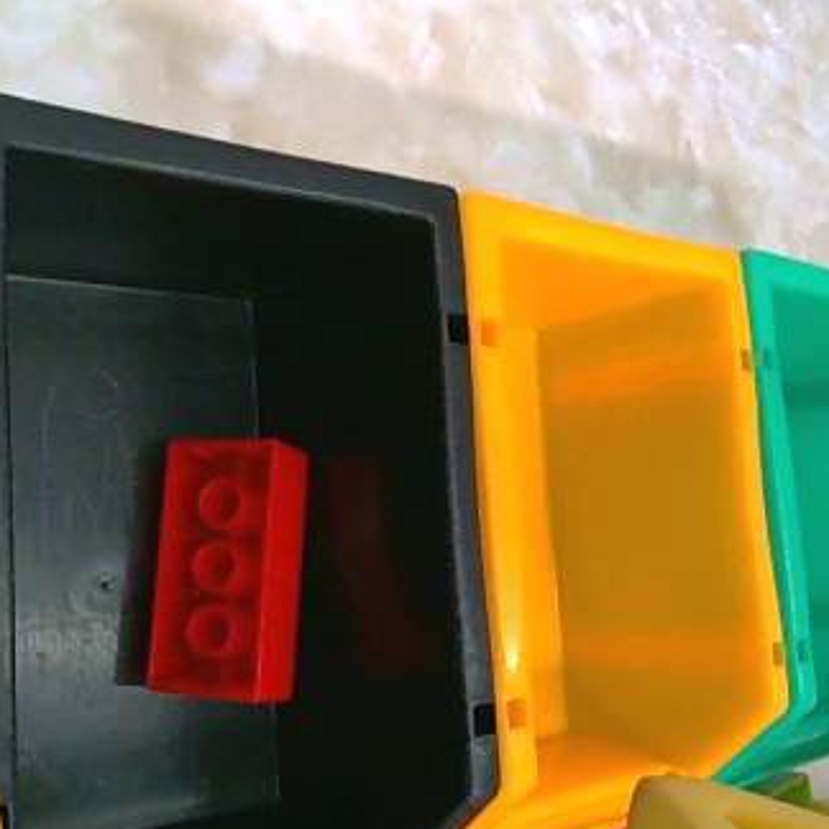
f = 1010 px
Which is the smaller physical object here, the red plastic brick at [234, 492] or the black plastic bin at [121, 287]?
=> the red plastic brick
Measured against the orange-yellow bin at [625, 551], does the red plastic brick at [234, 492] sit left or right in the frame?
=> left
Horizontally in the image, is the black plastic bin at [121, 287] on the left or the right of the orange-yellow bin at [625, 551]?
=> left
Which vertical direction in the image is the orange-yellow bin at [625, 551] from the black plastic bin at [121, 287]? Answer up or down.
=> down
